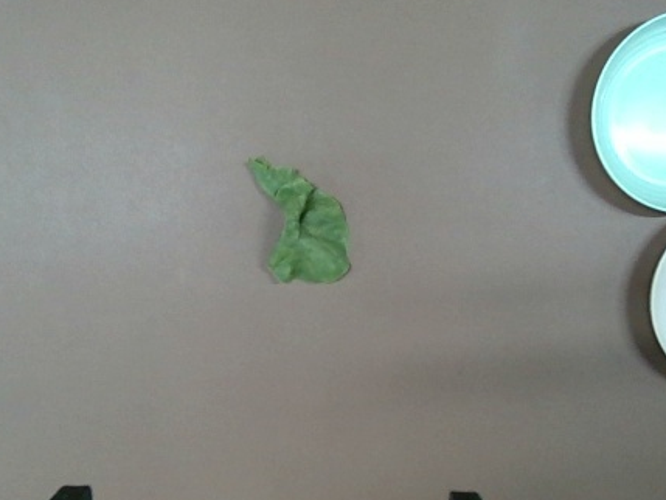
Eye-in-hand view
What distance is there between the lettuce located at (308, 229) and pixel (371, 78)?
A. 27.5 centimetres
B. 16.6 centimetres
C. 6.1 centimetres
D. 10.0 centimetres
B
What distance is there between pixel (236, 447) and pixel (272, 300)?
A. 11.3 centimetres
B. 16.6 centimetres
C. 7.7 centimetres
D. 5.2 centimetres
B
What distance is there between pixel (253, 115) and pixel (76, 371)?
A. 32.9 centimetres
B. 60.3 centimetres
A
What distance is there between pixel (649, 474) and pixel (169, 6)?
A. 71.1 centimetres
B. 143.7 centimetres
A
How far does pixel (371, 78) lie from the point of view of this shot?
A. 62.7 centimetres
B. 31.1 centimetres
A
What distance is the lettuce located at (308, 229) from the camera at?
A. 35.6 centimetres
B. 106.8 centimetres
C. 61.6 centimetres
D. 20.6 centimetres
C
I'd like the distance from the camera to pixel (253, 115).
A. 62.3 centimetres
B. 35.9 centimetres
A
